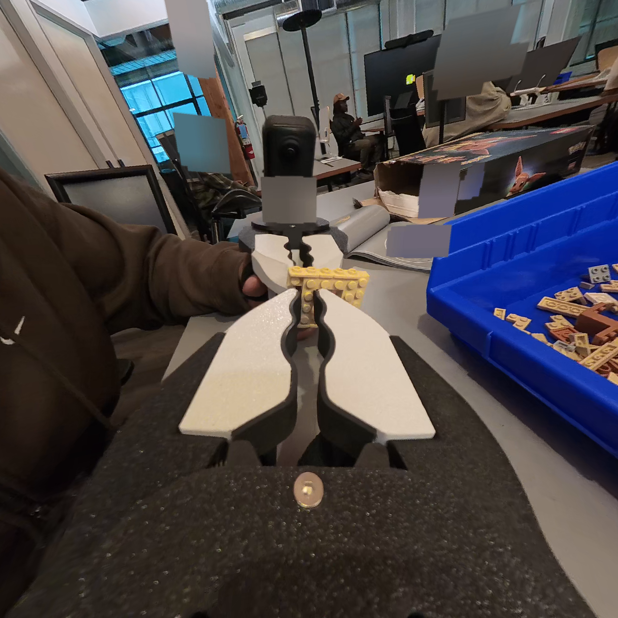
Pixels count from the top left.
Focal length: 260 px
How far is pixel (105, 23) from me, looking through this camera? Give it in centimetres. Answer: 307.5 centimetres.
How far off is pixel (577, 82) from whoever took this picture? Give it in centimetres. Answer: Approximately 309.1 centimetres.
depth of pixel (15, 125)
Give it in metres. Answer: Pixel (15, 125) sits about 1.875 metres away.
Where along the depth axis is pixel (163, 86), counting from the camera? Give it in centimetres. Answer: It's 451.4 centimetres away.
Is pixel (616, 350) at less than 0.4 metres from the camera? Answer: yes
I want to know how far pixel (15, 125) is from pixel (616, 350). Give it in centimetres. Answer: About 318.8 centimetres.
